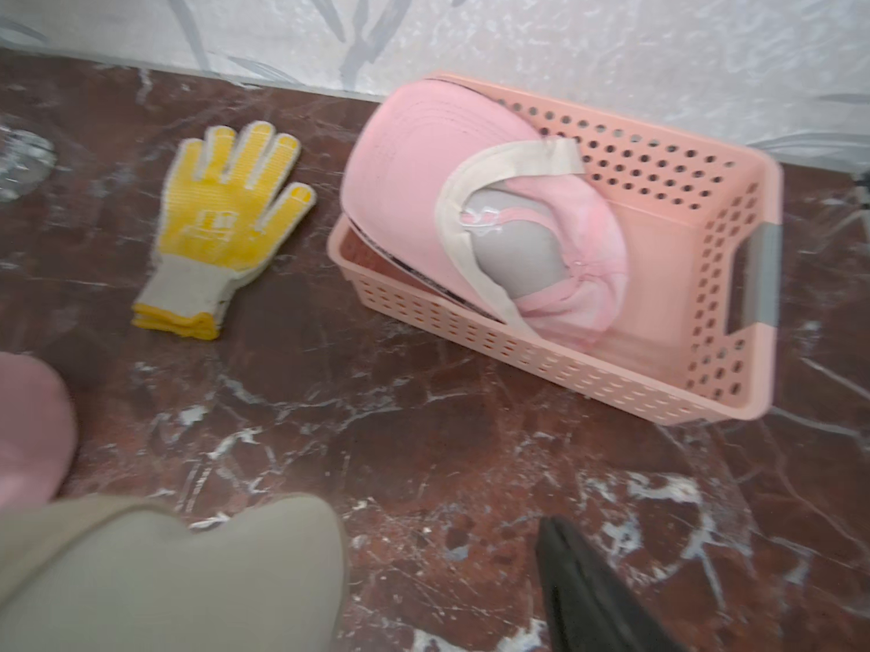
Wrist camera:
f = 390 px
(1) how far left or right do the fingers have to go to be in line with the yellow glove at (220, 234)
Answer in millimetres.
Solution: left by 195
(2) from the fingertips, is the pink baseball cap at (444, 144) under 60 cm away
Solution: Yes.
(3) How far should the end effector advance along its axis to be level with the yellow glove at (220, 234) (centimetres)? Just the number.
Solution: 30.5
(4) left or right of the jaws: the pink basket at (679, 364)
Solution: right
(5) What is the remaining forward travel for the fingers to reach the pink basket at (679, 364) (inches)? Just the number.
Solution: 8.0
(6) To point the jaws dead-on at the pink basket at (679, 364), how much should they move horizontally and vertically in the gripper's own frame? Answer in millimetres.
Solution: right by 210, down by 91
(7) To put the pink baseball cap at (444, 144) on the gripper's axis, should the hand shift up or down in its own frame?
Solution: up
